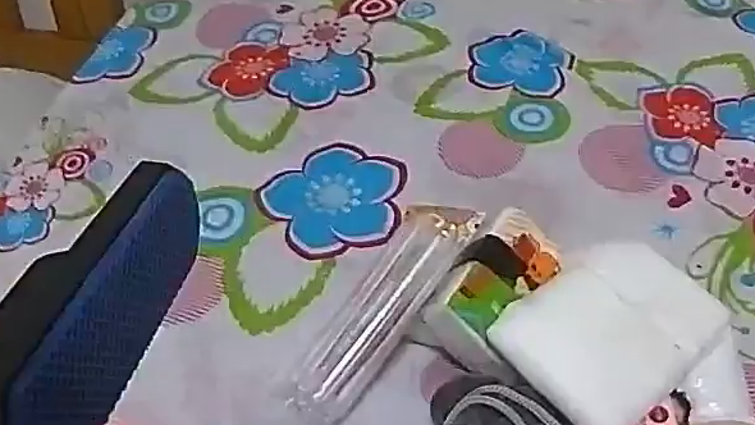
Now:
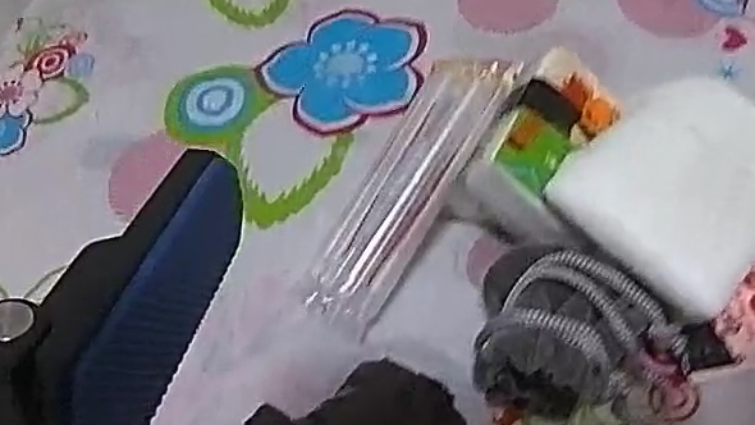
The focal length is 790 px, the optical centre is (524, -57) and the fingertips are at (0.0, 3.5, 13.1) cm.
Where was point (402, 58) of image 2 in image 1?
[383, 194]
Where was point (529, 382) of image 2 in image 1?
out of view
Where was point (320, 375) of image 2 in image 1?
out of view
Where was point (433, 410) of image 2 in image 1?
out of view
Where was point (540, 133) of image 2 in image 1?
[489, 284]
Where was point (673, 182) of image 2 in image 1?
[596, 332]
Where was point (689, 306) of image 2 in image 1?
out of view
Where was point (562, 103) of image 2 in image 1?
[511, 257]
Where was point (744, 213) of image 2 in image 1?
[653, 362]
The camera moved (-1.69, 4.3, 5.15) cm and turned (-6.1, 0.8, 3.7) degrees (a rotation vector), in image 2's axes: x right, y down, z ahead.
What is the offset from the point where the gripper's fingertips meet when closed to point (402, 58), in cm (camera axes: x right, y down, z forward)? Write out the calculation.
Same point in image 1: (383, 194)
Lens distortion: too large to triangulate
Depth by eye ≈ 38.0 cm
Right of the camera = (x − centre x) × depth / focal length = (402 − 524) × 38.0 / 790 = -5.9 cm
Down from the camera = (y − centre y) × depth / focal length = (58 − (-57)) × 38.0 / 790 = 5.5 cm
Offset = (right, down, depth) − fingertips = (-5.9, 5.5, 38.0) − (0.0, 3.5, 13.1) = (-5.9, 2.0, 24.9) cm
Between the fingers? no
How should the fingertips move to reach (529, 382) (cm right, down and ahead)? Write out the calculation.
Same point in image 1: out of view, so can't triangulate
Depth by eye ≈ 20.3 cm
Right of the camera ≈ 0.1 cm
Down from the camera ≈ 12.7 cm
Offset = (right, down, depth) − fingertips = (0.1, 12.7, 20.3) − (0.0, 3.5, 13.1) = (0.1, 9.2, 7.2) cm
Between the fingers? no
